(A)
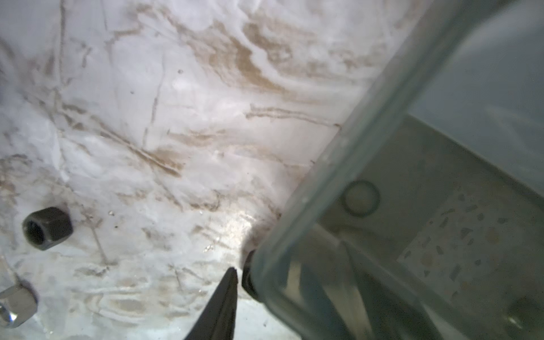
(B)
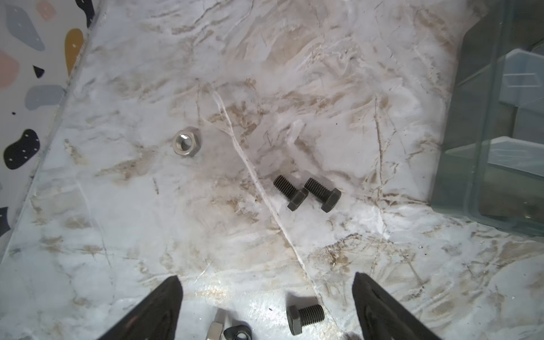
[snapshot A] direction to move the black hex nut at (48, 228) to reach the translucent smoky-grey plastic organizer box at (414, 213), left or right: right
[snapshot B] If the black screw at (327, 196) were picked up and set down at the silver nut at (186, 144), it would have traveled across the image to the left.
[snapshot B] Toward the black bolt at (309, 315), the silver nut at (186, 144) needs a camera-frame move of 12.9 centimeters to the right, 15.7 centimeters down and 2.4 centimeters back.
